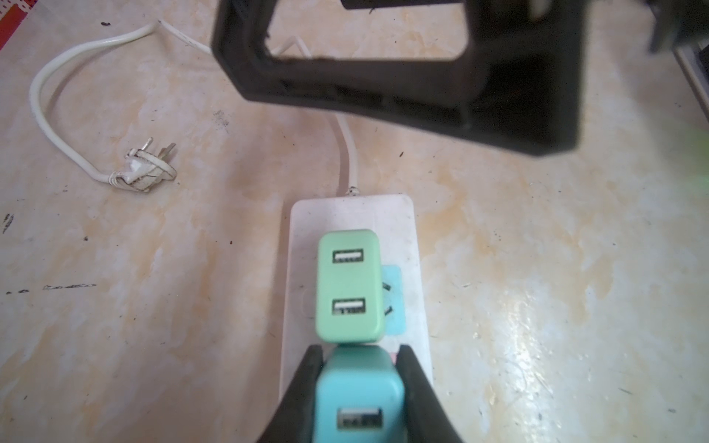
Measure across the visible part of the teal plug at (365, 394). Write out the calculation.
Real size ≈ 2.5 cm
Edge pixels: (315, 394), (404, 394)
Size in the image = 404 - 315 = 89 px
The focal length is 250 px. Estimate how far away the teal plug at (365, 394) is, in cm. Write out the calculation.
Distance = focal length * real size / size in the image = 250 * 2.5 / 89 = 7.0 cm
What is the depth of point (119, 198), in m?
0.208
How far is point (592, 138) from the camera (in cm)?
19.3
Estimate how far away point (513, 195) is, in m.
0.182
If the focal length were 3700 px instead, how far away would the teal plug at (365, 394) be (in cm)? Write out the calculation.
Distance = focal length * real size / size in the image = 3700 * 2.5 / 89 = 103.9 cm
